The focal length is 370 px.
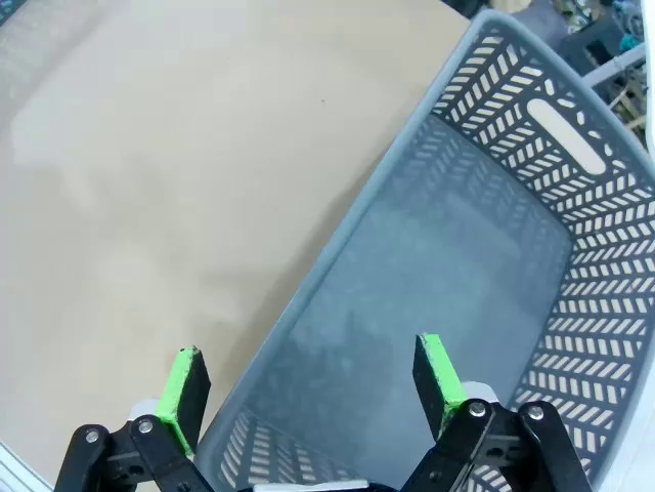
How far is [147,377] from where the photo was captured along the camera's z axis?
0.232 metres

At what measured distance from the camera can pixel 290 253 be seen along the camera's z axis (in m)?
0.263

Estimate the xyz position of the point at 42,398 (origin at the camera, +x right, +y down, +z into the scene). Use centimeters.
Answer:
(-21.9, 11.0, 21.0)

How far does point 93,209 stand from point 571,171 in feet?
1.231

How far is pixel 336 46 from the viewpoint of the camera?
293 millimetres

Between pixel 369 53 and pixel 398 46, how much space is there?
3.3 cm

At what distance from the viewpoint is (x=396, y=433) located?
257mm

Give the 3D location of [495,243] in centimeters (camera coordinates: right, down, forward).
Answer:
(14.2, -0.9, 29.1)

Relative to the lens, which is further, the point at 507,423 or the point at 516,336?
the point at 516,336

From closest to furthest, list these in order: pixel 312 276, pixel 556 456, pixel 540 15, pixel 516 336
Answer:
pixel 556 456
pixel 312 276
pixel 516 336
pixel 540 15

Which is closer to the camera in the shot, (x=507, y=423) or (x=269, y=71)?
(x=507, y=423)

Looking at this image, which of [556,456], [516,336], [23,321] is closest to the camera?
[556,456]

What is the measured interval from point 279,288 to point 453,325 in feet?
0.448

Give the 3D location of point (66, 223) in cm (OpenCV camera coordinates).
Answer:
(-19.7, -2.3, 23.2)

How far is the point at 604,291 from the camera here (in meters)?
0.244

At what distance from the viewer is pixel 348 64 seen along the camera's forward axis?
29.3 cm

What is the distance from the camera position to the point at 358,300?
10.38 inches

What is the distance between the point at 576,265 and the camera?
0.293 m

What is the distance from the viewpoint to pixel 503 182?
0.987 ft

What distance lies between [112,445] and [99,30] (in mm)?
348

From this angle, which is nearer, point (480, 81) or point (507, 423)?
point (507, 423)

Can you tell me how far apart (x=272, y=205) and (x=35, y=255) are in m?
0.193

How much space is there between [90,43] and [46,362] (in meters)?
0.276
